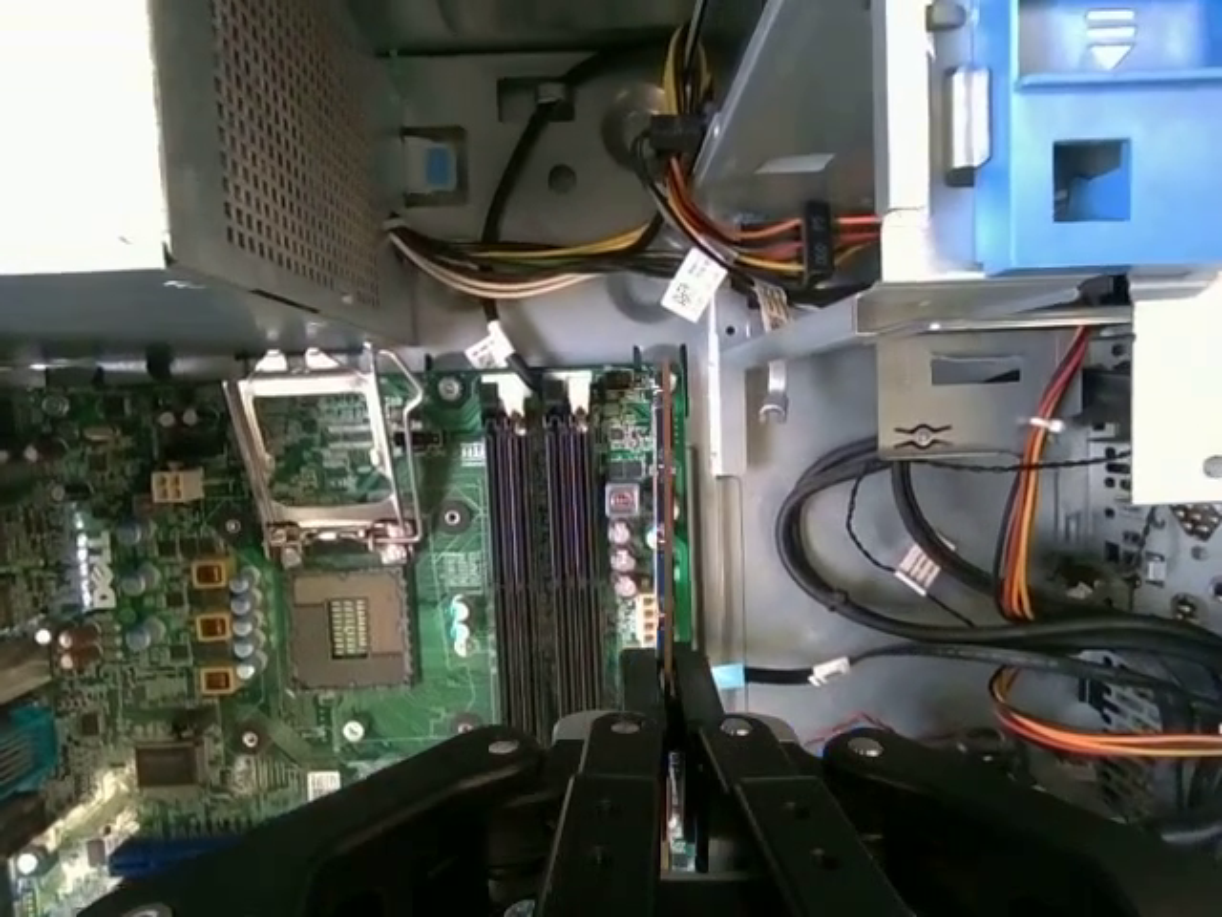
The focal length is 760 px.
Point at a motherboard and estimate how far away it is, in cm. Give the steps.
Position in the image: (243, 667)
Endpoints: (34, 652), (690, 624)
Size in the image = sqrt((690 - 34)^2 + (652 - 624)^2) = 657 px
True size ≈ 22.6 cm
Distance = focal length * true size / size in the image = 760 * 22.6 / 657 = 26.1 cm
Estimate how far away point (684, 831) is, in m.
0.129
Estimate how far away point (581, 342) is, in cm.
26.3
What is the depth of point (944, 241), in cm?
11.0
